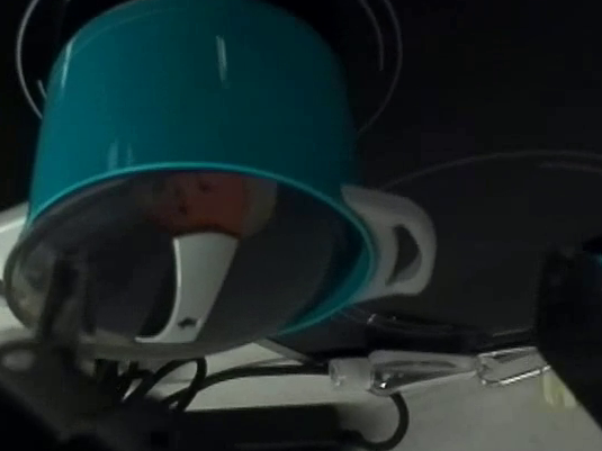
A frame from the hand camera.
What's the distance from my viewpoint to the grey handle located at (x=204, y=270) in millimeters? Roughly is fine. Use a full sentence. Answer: The camera depth at the grey handle located at (x=204, y=270) is 248mm.
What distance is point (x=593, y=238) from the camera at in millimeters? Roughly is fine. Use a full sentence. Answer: Seen from the camera, point (x=593, y=238) lies at a depth of 429mm.
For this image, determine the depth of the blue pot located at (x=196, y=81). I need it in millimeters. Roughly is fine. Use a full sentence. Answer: The z-distance from the camera to the blue pot located at (x=196, y=81) is 236mm.
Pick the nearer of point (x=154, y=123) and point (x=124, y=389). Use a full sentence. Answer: Of point (x=154, y=123) and point (x=124, y=389), the lower depth value goes to point (x=154, y=123).
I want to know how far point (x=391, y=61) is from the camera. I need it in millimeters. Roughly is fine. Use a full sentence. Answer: Seen from the camera, point (x=391, y=61) lies at a depth of 309mm.
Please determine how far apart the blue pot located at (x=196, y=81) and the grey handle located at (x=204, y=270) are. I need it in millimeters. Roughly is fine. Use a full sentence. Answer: The straight-line distance between the blue pot located at (x=196, y=81) and the grey handle located at (x=204, y=270) is 57mm.
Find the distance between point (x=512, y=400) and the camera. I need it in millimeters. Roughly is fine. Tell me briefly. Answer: The depth of point (x=512, y=400) is 554mm.
